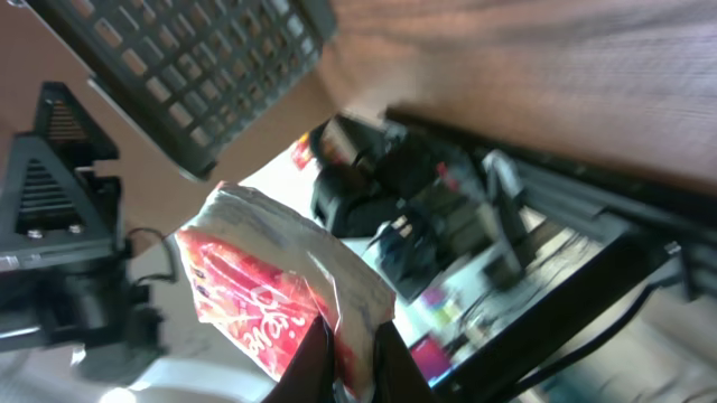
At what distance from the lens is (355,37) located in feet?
1.519

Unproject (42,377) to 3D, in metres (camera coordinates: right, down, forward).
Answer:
(-1.598, 0.905, 1.839)

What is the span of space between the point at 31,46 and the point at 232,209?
0.911 metres

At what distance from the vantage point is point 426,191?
1.275 ft

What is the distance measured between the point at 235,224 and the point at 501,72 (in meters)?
0.223

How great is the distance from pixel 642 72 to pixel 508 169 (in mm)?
131

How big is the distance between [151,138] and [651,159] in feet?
1.520

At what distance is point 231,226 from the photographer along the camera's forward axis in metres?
0.098

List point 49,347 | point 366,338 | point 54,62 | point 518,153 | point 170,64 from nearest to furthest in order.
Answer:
point 366,338
point 518,153
point 49,347
point 170,64
point 54,62

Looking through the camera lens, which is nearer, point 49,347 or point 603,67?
point 603,67

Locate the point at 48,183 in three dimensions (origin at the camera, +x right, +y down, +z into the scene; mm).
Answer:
(-195, -11, 229)

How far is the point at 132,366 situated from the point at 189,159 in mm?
239

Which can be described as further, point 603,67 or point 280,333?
point 603,67

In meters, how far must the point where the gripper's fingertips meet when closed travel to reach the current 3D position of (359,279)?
0.017

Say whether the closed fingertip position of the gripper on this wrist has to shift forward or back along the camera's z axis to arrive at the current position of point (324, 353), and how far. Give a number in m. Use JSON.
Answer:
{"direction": "back", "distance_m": 0.023}

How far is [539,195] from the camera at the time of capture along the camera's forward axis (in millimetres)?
274

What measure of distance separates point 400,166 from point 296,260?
0.312 metres

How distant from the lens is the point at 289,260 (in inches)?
3.57

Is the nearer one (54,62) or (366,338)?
(366,338)

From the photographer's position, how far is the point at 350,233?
371 millimetres

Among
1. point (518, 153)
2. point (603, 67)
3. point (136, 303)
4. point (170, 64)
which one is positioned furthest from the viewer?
point (170, 64)

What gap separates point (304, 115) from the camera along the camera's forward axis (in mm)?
896

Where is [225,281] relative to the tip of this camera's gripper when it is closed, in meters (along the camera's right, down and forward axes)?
(-0.035, -0.013, 0.004)

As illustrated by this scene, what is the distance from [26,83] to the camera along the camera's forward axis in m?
0.724

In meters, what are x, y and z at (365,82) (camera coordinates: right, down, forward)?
(0.017, -0.183, 0.561)

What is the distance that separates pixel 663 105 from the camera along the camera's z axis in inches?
6.42

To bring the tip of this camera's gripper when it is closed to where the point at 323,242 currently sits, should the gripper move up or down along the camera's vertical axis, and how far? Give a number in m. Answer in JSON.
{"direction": "up", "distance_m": 0.024}
